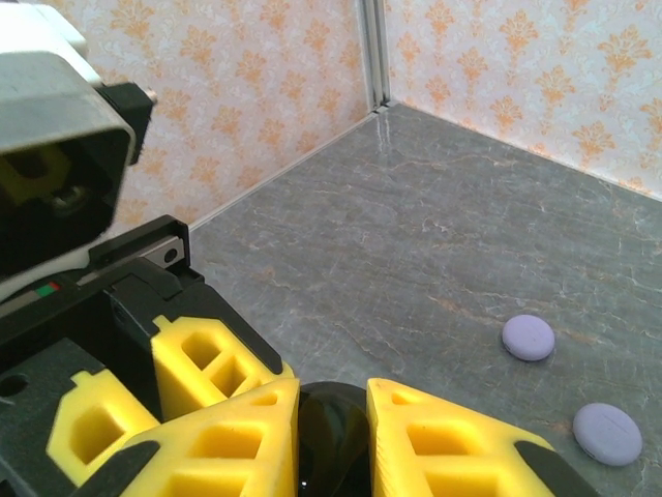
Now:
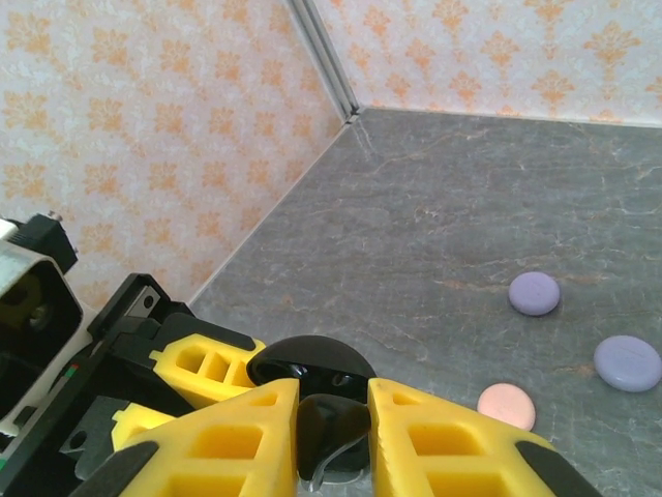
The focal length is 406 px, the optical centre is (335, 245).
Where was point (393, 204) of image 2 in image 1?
[403, 206]
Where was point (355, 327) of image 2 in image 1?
[334, 320]
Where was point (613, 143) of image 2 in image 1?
[638, 212]
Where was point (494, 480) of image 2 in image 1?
on the gripper
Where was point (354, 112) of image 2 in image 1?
[383, 103]
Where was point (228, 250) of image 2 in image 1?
[216, 202]
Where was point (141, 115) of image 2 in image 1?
[169, 32]
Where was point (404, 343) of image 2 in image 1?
[383, 350]
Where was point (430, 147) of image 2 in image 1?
[455, 161]
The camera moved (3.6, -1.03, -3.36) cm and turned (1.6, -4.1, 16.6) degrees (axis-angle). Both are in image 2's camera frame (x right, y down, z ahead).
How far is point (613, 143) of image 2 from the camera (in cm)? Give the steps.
In image 1: (638, 212)
Lens distortion: small
Corrected for the turn = (638, 212) rotated by (-1.6, 4.1, -16.6) degrees = (662, 128)
Parallax in x = 662 - 613 = 49 px
Pixels from centre = 662 - 335 = 327 px
Depth = (focal length * move right - pixels from centre * move ahead) / parallax = (406 * 3.6 - 327 * (-3.36)) / 49 = (1461.6 - (-1098.72)) / 49 = 2560.32 / 49 = 52.3 cm
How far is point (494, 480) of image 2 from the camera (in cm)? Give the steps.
In image 1: it moves with the camera, so can't triangulate
Depth ~ 5.7 cm
